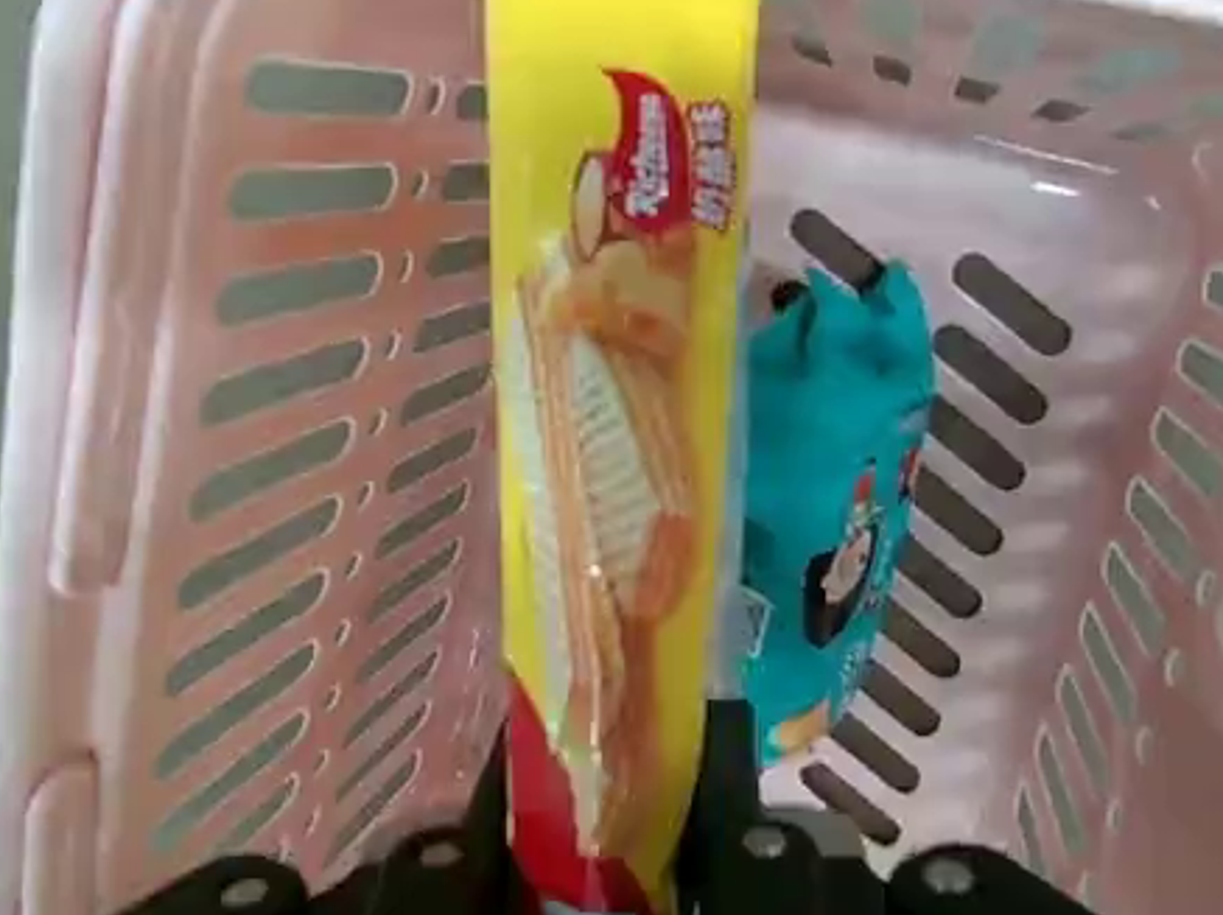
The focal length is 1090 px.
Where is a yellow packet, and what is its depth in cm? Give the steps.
Location: (619, 54)
Edge pixels: (502, 491), (723, 491)
Size in pixels = 723 - 502 = 221 px
Real size ~ 2.3 cm
Depth = focal length * real size / size in pixels = 1090 * 2.3 / 221 = 11.3 cm
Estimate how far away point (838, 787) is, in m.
0.300
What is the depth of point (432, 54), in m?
0.199
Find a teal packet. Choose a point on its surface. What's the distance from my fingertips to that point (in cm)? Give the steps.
Where the fingertips would meet: at (636, 748), depth ~ 15.6 cm
Teal packet: at (843, 362), depth ~ 22.9 cm
Ahead = object depth - fingertip depth = 22.9 - 15.6 = 7.3 cm
Right of the fingertips ~ 4.0 cm
Down from the fingertips ~ -5.6 cm
Distance = sqrt(ahead**2 + right**2 + down**2) = sqrt(7.3**2 + 4.0**2 + (-5.6)**2) = 10.0 cm
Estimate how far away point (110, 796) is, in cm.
17.6
